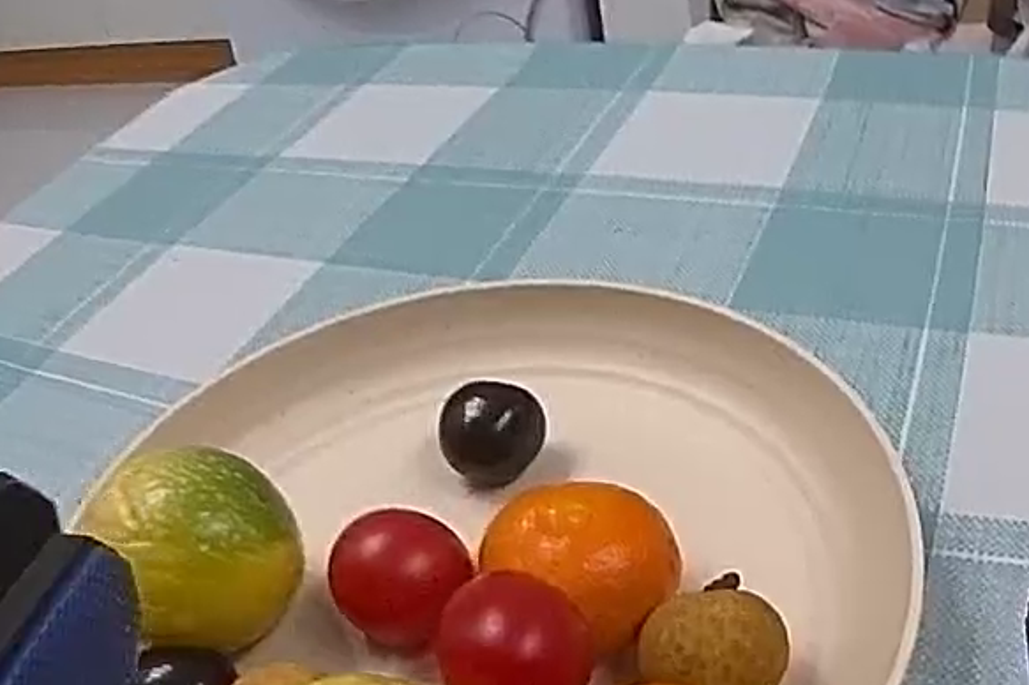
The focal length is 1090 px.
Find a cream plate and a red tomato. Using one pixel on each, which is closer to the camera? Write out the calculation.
Cream plate: at (773, 479), depth: about 25.5 cm
Red tomato: at (509, 647), depth: about 18.5 cm
Compare the depths: 18.5 < 25.5
Answer: red tomato
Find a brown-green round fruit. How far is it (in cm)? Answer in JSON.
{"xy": [724, 647], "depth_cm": 19.1}
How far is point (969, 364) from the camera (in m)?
0.290
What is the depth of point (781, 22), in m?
1.423
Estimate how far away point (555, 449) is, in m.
0.279
